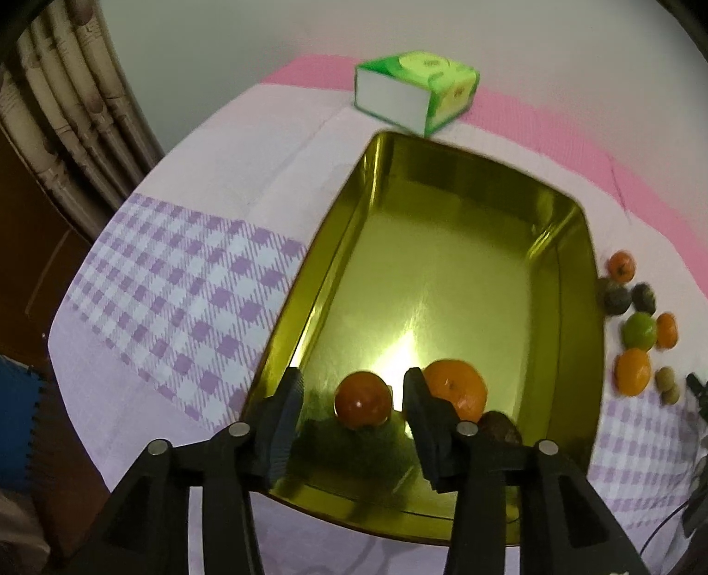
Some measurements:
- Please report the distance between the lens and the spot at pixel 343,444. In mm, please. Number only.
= 139
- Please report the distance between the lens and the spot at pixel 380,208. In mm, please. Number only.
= 210
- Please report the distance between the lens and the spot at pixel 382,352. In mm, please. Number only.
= 163
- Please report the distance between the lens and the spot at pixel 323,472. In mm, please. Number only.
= 132
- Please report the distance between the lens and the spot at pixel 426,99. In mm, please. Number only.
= 223
